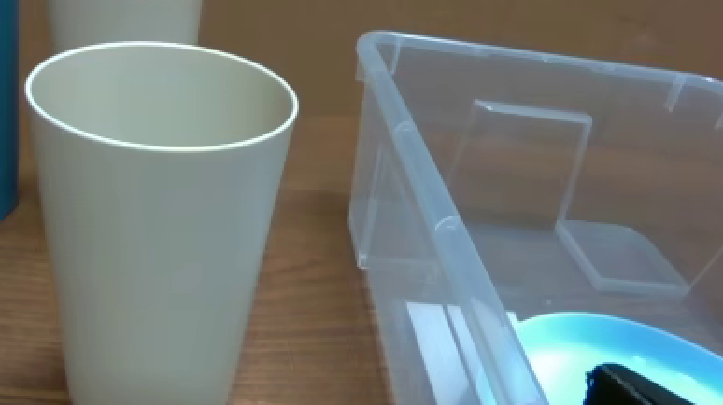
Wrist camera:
Which way should the light blue plate at (576,342) be pushed to move it toward the middle of the photo, right or left?
1) left
2) right
Answer: 1
A hand reaching in from which edge of the photo is less likely to knock the light blue plate at (576,342), left or right?
1) left
2) right
Answer: 1
